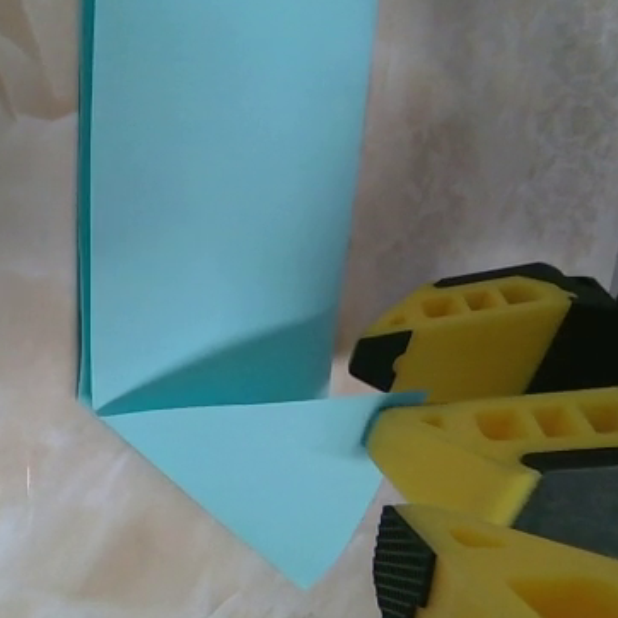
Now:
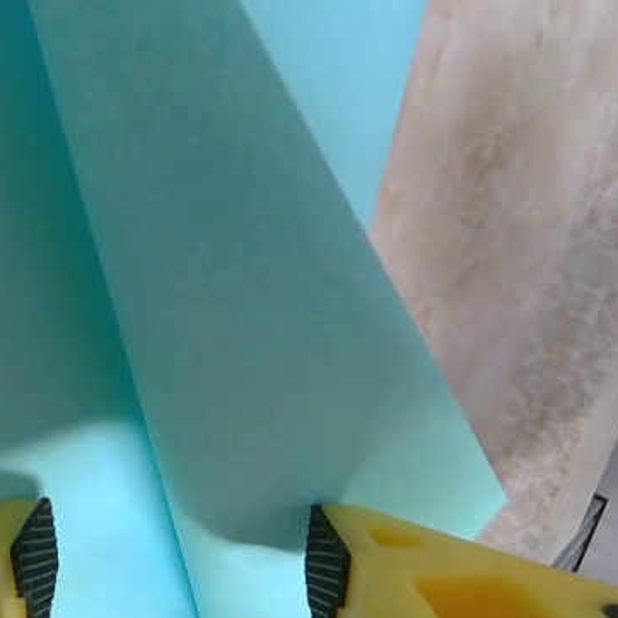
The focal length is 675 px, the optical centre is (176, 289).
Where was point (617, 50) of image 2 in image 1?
[504, 80]
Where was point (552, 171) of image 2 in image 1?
[473, 161]
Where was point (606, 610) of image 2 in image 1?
on the gripper
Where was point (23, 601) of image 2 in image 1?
on the gripper
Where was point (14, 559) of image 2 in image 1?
on the gripper
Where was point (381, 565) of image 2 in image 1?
on the gripper
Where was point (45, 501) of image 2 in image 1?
on the gripper
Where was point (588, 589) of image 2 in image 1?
on the gripper
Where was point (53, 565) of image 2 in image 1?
on the gripper
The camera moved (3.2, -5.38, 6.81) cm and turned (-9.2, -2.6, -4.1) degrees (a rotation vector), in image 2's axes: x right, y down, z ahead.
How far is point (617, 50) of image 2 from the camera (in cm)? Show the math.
Same point in image 1: (504, 80)
Lens distortion: too large to triangulate
Estimated depth ≈ 20.0 cm
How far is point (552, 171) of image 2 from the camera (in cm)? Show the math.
Same point in image 1: (473, 161)
Lens distortion: small
Without the rotation = (473, 161) rotated by (9.2, 2.6, 4.1) degrees = (537, 65)
Parallax in y = 65 - 171 = -106 px
Pixels from centre = 65 - 289 = -224 px
Depth = (focal length * move down - pixels from centre * move ahead) / parallax = (675 * (-5.38) - (-224) * 6.81) / (-106) = (-3631.5 - (-1525.44)) / (-106) = -2106.06 / (-106) = 19.9 cm
